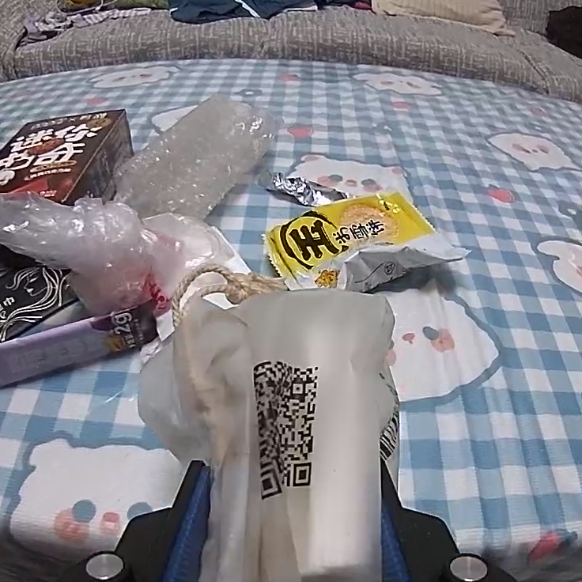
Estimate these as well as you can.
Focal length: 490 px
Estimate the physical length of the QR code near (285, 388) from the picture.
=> Approximately 2.7 centimetres.
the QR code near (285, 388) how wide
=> About 1.2 centimetres, judging by the image.
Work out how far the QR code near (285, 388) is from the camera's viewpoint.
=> Maybe 10.8 centimetres.
